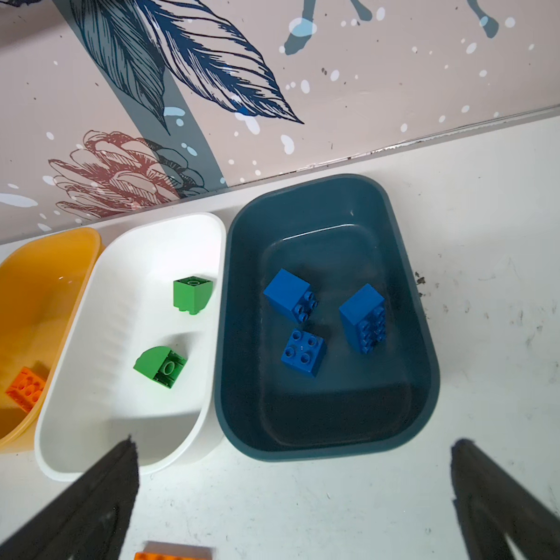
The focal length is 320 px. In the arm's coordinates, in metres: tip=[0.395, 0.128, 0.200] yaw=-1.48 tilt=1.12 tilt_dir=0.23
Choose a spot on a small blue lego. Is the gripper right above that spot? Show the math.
Small blue lego: at (363, 316)
Going straight down, the gripper lands at: (360, 492)
Error right in the image ≈ 0.022 m
Error up in the image ≈ 0.103 m
Image right, in the arm's axes = (cos(yaw), sin(yaw)) = (cos(-1.48), sin(-1.48)) = (0.091, -0.996)
Image up, in the arm's axes = (-sin(yaw), cos(yaw)) = (0.996, 0.091)
Move = error right * image right + error up * image up = 0.022 * (0.091, -0.996) + 0.103 * (0.996, 0.091) = (0.105, -0.013) m
Goal = tip + move = (0.395, 0.128) + (0.105, -0.013) = (0.500, 0.115) m
Distance to move = sqrt(0.105^2 + (-0.013)^2) = 0.106 m
Lined up (within 0.02 m)? 0.106 >= 0.02, so no
